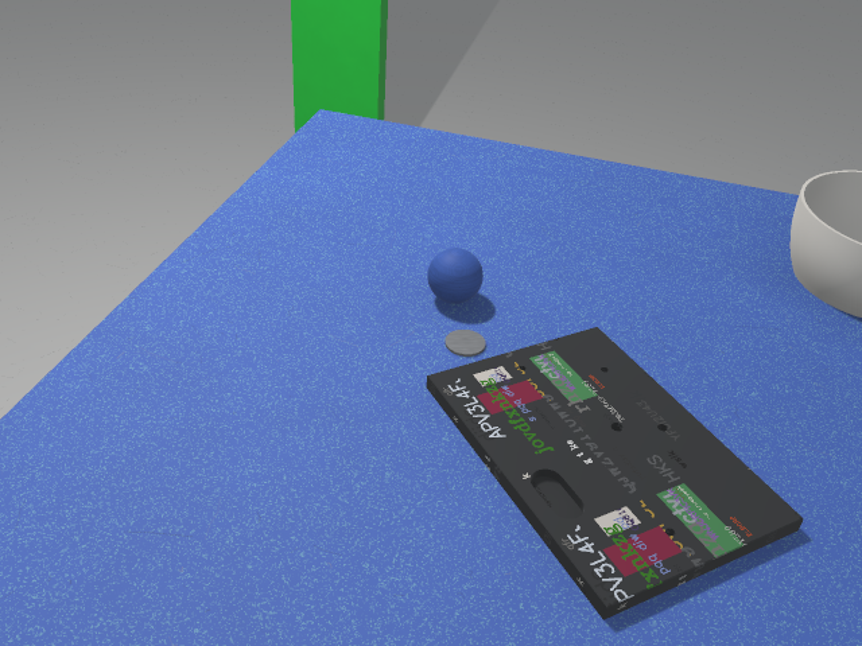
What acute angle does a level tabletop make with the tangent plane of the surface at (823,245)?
About 87 deg
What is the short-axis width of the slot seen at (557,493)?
About 0.7 in
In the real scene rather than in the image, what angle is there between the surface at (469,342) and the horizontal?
About 0 deg
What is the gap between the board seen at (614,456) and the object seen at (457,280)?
About 2.2 in
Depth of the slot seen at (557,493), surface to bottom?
About 0.2 in
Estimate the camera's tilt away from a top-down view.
About 54 deg
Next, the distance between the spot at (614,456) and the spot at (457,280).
About 6.3 in
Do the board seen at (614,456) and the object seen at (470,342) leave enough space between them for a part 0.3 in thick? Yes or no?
Yes
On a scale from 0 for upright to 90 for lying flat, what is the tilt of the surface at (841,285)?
About 14 deg
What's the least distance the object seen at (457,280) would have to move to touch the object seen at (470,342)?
About 0.9 in
